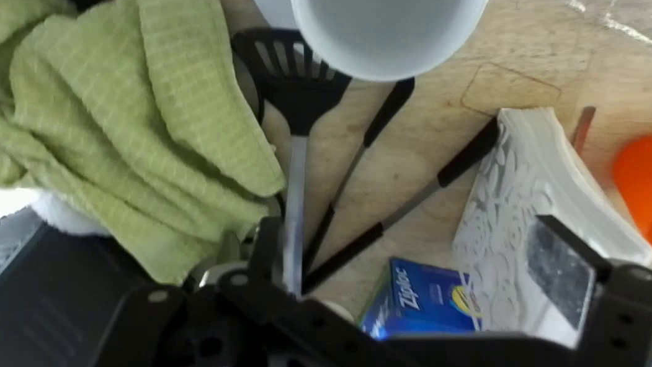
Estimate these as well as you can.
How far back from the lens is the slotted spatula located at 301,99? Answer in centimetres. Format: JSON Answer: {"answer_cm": 35.9}
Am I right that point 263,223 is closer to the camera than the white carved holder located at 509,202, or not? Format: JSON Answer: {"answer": true}
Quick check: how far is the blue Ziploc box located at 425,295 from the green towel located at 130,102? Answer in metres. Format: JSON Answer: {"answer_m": 0.314}
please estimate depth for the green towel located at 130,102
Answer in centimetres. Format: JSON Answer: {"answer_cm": 33.4}
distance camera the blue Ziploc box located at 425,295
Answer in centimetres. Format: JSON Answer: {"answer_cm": 44.5}
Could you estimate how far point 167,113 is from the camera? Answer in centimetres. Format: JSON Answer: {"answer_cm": 34.0}
